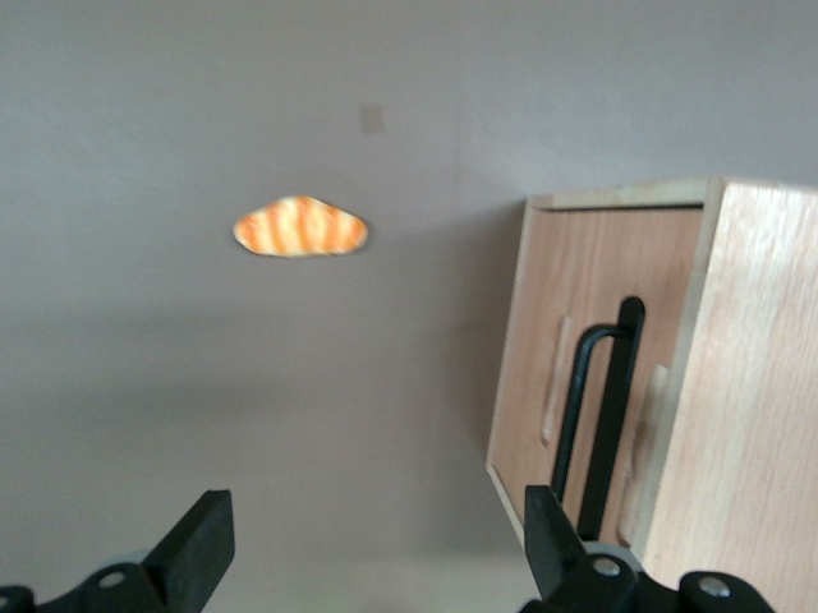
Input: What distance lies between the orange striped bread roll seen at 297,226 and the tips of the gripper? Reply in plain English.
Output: I'd put it at 39.3 cm.
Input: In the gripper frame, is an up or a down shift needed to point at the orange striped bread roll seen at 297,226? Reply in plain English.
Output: Move the gripper up.
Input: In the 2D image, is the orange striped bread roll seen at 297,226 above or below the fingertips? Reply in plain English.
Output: The orange striped bread roll seen at 297,226 appears above the fingertips in the 2D image.
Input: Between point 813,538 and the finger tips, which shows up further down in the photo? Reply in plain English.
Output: In the photo, point 813,538 appears further down.
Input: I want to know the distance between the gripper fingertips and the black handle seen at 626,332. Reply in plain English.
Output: The black handle seen at 626,332 is 22.7 cm away.
